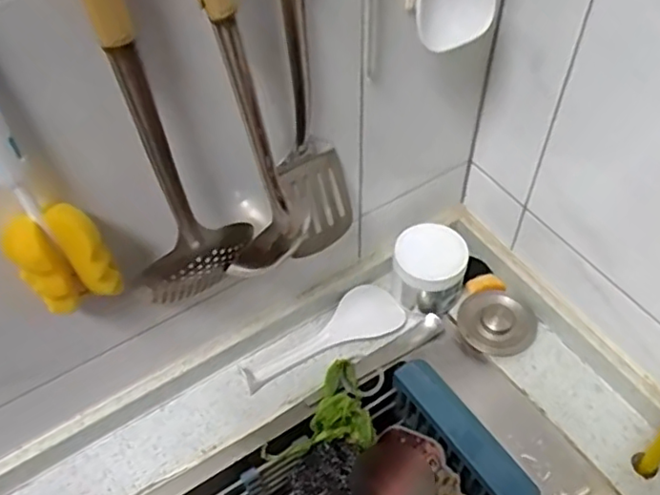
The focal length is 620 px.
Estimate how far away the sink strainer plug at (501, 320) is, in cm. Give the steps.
Opposite edges: (455, 324), (537, 324)
True span across the view: about 9.1 cm
Span in the image = 537 - 455 = 82 px
Distance from the camera = focal length * true span / span in the image = 620 * 9.1 / 82 = 68.8 cm
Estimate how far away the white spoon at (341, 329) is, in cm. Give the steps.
Opposite edges: (242, 372), (402, 306)
True span across the view: about 18.8 cm
Span in the image = sqrt((402 - 242)^2 + (372 - 306)^2) = 173 px
Distance from the camera = focal length * true span / span in the image = 620 * 18.8 / 173 = 67.4 cm
